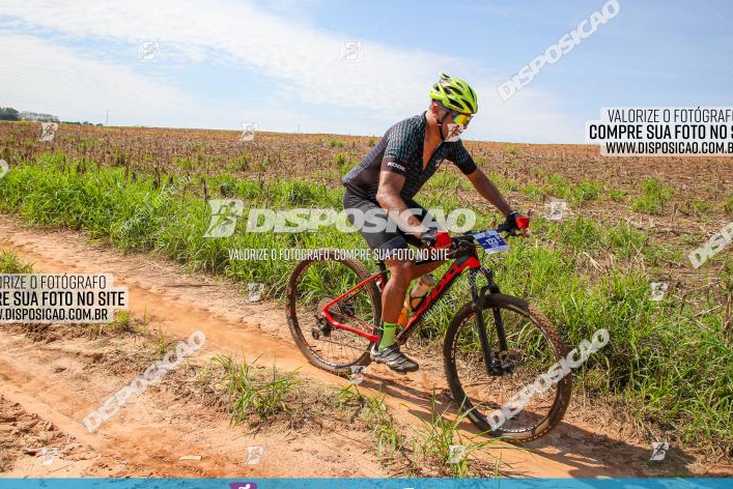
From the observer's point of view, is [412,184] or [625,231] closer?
[412,184]

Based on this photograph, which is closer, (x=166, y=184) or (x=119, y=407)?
(x=119, y=407)

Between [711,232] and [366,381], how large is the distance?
7801mm

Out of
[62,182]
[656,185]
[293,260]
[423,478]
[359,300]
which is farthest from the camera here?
[656,185]

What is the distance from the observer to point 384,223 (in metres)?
4.74

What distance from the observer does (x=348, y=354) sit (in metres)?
5.66

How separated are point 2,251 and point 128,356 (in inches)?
158

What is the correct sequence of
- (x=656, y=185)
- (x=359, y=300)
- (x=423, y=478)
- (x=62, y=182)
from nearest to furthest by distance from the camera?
(x=423, y=478), (x=359, y=300), (x=62, y=182), (x=656, y=185)

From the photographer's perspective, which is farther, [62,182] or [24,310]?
[62,182]

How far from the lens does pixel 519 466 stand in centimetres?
401

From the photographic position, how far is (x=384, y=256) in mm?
4582

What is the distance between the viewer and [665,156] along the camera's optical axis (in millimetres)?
27313

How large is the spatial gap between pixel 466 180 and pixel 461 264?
35.3 feet

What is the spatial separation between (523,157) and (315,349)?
805 inches

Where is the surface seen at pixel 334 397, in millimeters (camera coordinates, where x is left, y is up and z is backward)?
(286, -1353, -4657)

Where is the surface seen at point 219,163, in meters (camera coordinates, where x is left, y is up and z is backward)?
(5.00, 2.77, -17.66)

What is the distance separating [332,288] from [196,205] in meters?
4.00

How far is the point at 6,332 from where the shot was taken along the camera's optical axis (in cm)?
553

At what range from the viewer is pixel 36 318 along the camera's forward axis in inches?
231

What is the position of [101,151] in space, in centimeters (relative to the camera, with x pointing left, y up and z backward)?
(992, 347, -1931)

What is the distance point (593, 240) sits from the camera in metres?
8.40

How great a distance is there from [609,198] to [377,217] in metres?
10.2

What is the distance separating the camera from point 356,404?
4.59m
